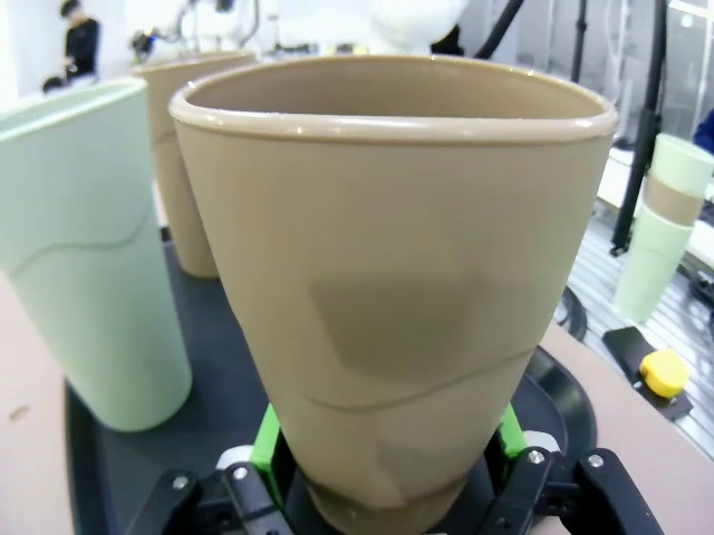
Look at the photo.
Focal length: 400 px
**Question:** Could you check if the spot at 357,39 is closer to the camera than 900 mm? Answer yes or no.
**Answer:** no

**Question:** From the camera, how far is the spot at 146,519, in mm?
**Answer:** 71 mm

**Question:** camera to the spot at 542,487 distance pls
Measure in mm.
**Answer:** 80 mm

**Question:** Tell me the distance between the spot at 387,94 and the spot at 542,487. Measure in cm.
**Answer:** 10.9 cm

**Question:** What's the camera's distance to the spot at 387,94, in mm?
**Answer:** 103 mm

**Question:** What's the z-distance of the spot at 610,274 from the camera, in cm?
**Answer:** 57.2 cm

